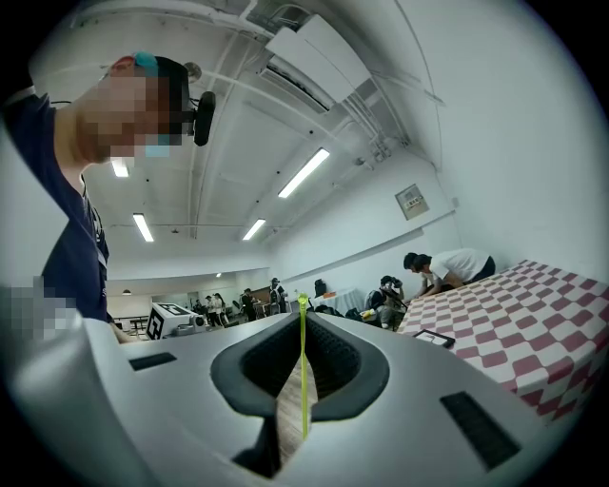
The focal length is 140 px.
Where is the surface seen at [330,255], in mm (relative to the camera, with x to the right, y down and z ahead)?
(674, 359, 3681)

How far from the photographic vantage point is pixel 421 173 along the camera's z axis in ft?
6.785

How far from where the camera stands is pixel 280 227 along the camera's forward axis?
4.491m

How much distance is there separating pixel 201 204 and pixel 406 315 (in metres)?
4.009

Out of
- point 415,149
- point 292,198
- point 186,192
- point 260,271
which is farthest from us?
point 260,271

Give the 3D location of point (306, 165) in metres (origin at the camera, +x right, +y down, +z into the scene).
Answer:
(0.034, -1.163, 2.060)

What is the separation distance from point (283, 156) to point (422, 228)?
2.907 metres

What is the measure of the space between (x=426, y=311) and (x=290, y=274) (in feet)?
14.665

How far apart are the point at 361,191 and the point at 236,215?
332.2cm

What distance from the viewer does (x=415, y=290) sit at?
7.652 ft

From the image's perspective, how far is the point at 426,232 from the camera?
6.961ft

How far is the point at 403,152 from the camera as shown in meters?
2.233

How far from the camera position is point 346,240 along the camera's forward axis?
332.7 cm

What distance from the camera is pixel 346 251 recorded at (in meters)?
3.345

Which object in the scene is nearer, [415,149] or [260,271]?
[415,149]

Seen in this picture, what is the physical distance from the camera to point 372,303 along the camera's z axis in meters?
2.512

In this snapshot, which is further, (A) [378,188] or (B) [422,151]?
(A) [378,188]
